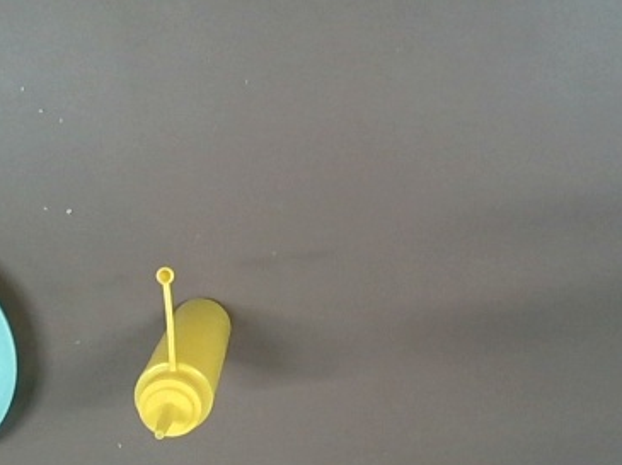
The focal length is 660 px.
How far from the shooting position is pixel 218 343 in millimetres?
460

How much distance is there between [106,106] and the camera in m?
0.49

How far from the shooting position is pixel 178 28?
0.49 meters

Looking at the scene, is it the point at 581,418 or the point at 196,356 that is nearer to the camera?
the point at 196,356

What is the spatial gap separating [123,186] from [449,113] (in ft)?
0.83

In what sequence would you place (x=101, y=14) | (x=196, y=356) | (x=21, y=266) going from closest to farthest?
(x=196, y=356) < (x=101, y=14) < (x=21, y=266)

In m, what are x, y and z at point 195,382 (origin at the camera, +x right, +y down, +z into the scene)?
(-0.070, 0.090, 0.390)

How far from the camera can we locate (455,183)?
0.51 metres

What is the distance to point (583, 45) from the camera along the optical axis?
49.7 centimetres

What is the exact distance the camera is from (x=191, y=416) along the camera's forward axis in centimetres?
38.6

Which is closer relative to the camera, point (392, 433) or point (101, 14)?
point (101, 14)

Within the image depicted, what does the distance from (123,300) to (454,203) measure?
0.27 meters

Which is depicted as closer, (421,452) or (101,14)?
(101,14)

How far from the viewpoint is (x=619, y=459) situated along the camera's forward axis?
0.56 m

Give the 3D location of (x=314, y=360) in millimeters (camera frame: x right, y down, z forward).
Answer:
(3, 105, 535)

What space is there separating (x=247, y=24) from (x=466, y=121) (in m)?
0.18

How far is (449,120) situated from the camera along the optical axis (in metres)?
0.50

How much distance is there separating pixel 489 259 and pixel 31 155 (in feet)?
1.19

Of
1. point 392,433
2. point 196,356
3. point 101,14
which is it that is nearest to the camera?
point 196,356

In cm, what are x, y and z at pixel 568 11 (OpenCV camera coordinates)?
(18.8, -16.1, 49.3)

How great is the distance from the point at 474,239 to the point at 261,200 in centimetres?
16.9

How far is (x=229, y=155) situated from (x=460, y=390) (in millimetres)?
269

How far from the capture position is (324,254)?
1.702ft
